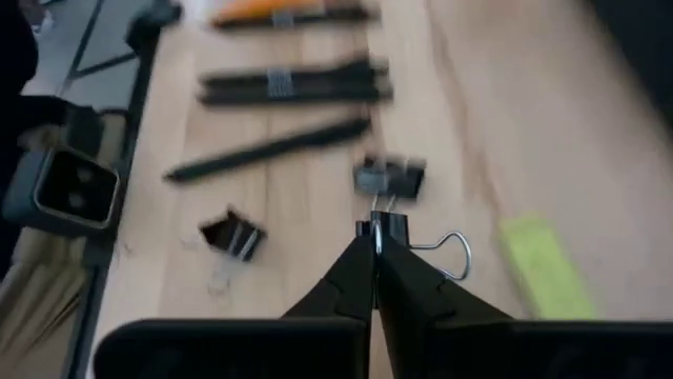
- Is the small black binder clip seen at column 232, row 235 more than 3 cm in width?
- no
